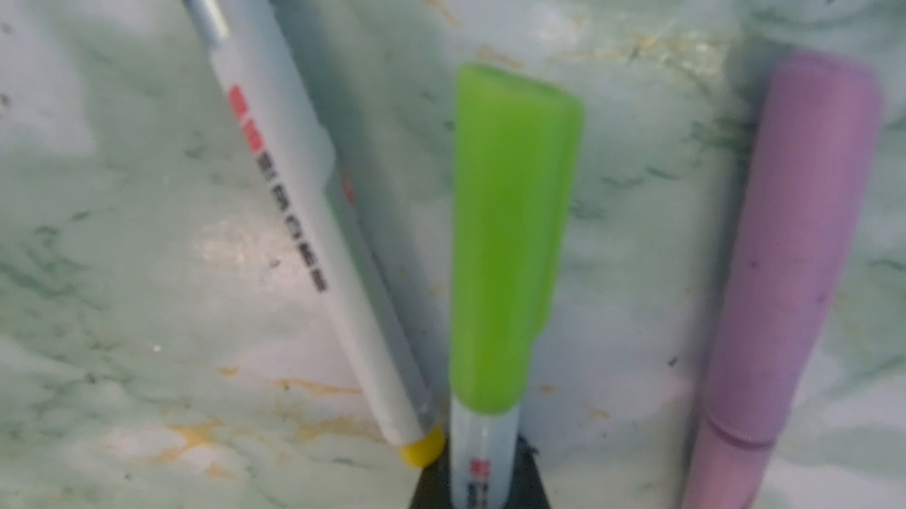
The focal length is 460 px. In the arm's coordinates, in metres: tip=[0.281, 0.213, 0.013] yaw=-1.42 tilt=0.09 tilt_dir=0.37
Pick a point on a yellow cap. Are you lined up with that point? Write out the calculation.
Yellow cap: at (419, 454)
Spot straight below the gripper: (464, 466)
Error right in the image ≈ -0.007 m
Error up in the image ≈ 0.011 m
Image right, in the arm's axes = (cos(yaw), sin(yaw)) = (cos(-1.42), sin(-1.42)) = (0.150, -0.989)
Image up, in the arm's axes = (-sin(yaw), cos(yaw)) = (0.989, 0.150)
Move = error right × image right + error up × image up = -0.007 × (0.150, -0.989) + 0.011 × (0.989, 0.150) = (0.010, 0.009) m
Goal = tip + move = (0.281, 0.213) + (0.010, 0.009) = (0.291, 0.222) m
Distance to move = √(0.010² + 0.009²) = 0.013 m
Lined up (within 0.02 m)? 0.013 < 0.02, so yes
